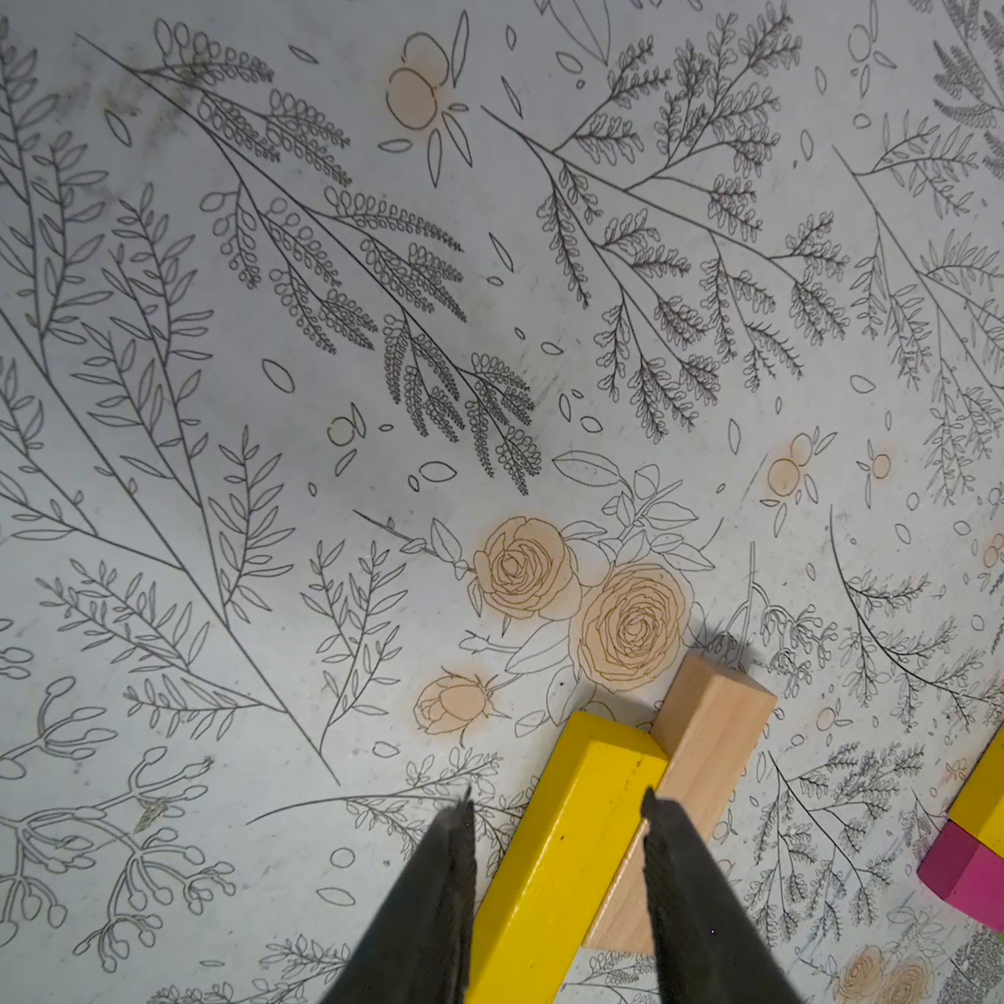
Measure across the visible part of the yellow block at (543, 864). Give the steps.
Real size ≈ 3.2 cm
Edge pixels: (509, 848), (605, 893)
Size in pixels = √((605 − 509)² + (893 − 848)²) = 106 px
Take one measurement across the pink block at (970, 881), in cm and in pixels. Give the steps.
Real size ≈ 2.9 cm
Edge pixels: (953, 906), (993, 851)
Size in pixels = √((993 − 953)² + (906 − 851)²) = 68 px
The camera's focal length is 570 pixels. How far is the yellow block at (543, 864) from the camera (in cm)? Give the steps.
Depth = focal length × real size / size in pixels = 570 × 3.2 / 106 = 17.2 cm
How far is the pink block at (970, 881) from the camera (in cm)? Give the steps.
Depth = focal length × real size / size in pixels = 570 × 2.9 / 68 = 24.3 cm
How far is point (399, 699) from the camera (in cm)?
14.9
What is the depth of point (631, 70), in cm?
13.6
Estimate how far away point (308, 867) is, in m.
0.150
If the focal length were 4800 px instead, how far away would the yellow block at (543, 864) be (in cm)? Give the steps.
Depth = focal length × real size / size in pixels = 4800 × 3.2 / 106 = 144.9 cm
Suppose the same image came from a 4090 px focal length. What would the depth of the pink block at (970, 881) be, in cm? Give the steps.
Depth = focal length × real size / size in pixels = 4090 × 2.9 / 68 = 174.4 cm
